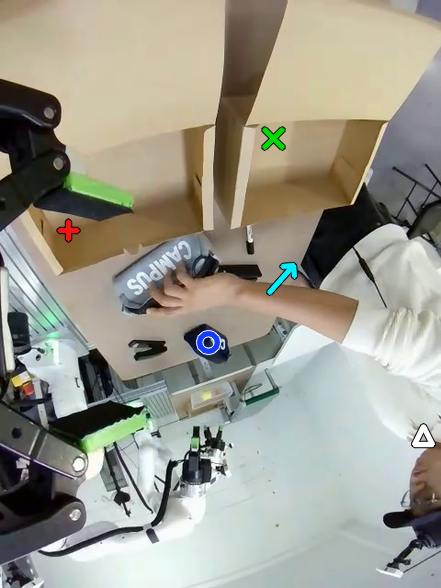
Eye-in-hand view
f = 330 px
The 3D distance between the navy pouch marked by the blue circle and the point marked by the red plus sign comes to 0.586 metres.
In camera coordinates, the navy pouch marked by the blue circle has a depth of 0.980 metres.
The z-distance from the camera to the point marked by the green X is 0.488 metres.
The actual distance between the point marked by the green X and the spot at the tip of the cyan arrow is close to 0.456 metres.
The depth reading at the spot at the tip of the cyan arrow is 0.893 metres.
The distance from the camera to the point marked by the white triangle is 0.598 metres.
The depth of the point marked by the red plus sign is 0.492 metres.
